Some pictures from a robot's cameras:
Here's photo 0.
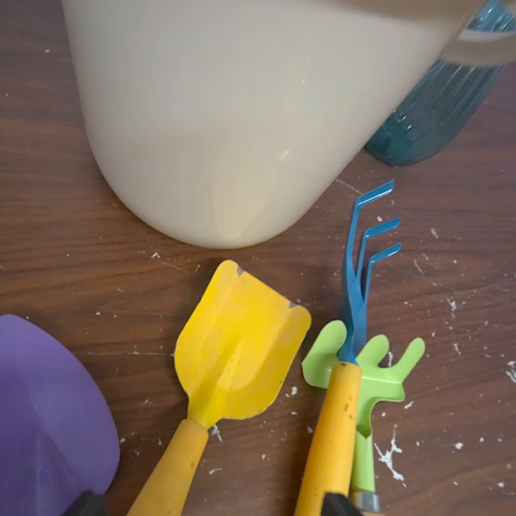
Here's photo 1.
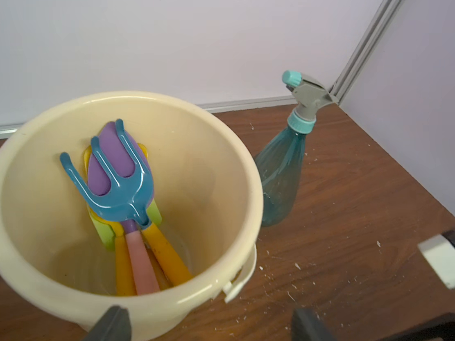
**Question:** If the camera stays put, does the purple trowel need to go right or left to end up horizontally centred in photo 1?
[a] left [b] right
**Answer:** b

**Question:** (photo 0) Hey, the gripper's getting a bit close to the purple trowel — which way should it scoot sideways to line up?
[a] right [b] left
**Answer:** b

